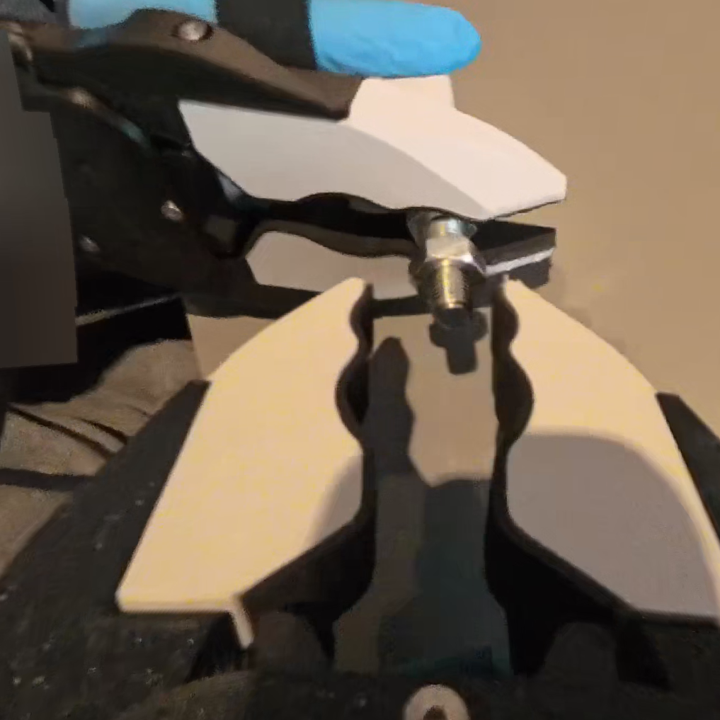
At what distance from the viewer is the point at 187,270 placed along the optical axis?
0.187 metres

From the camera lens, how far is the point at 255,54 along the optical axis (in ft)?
0.407

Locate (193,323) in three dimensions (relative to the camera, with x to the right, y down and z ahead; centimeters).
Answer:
(-6.2, -1.6, 23.1)

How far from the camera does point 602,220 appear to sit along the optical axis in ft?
0.573

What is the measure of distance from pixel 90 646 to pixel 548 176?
0.406 ft

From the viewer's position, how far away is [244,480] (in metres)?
0.081

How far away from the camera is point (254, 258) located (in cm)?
17.7

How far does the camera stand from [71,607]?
6.8 centimetres

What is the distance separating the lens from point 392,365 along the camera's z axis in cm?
18.9

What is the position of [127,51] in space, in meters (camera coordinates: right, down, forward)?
(-0.049, -0.067, 0.125)

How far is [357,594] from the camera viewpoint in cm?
8.0

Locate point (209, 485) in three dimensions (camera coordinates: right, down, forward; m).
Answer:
(-0.019, 0.016, 0.080)

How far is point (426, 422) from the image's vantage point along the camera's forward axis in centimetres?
17.6
